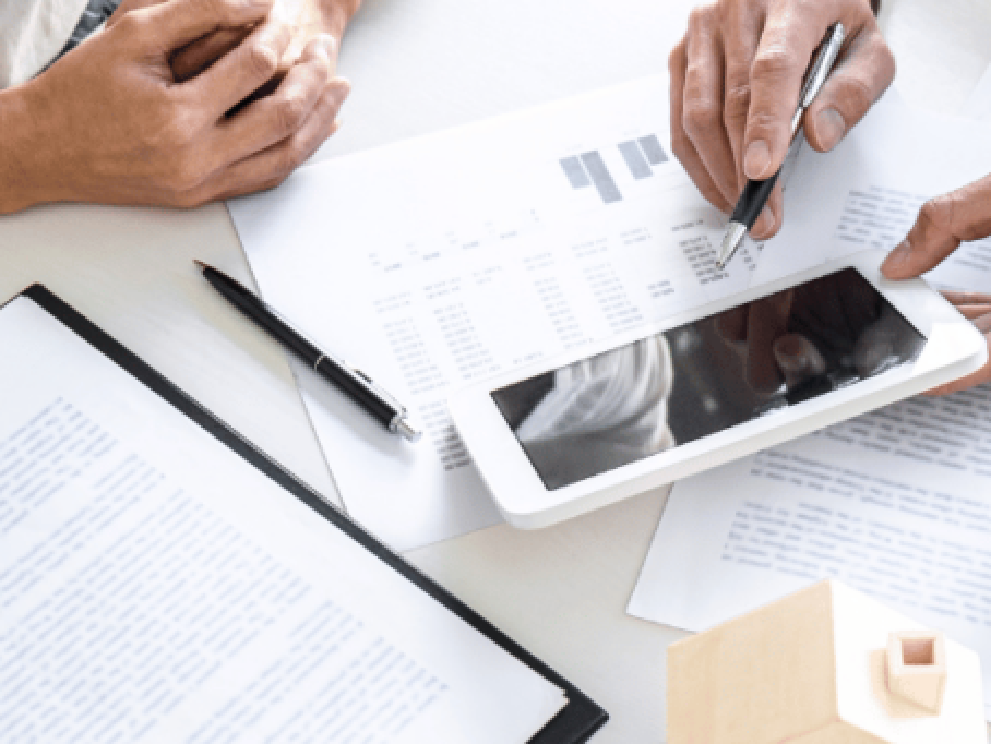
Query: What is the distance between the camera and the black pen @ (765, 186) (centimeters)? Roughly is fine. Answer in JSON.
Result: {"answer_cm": 63}
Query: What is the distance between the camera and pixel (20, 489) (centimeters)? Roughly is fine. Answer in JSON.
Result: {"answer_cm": 55}
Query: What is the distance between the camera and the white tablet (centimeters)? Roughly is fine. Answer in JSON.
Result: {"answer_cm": 57}
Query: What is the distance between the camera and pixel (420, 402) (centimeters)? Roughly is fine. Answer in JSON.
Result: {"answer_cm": 60}
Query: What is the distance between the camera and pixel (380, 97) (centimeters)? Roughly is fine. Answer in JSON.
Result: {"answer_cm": 72}
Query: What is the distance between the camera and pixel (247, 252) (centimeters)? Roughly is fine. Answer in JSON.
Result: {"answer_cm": 65}
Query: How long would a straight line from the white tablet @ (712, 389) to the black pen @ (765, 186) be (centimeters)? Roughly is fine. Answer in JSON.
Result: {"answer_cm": 11}
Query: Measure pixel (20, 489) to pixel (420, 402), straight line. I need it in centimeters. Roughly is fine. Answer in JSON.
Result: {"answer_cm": 15}
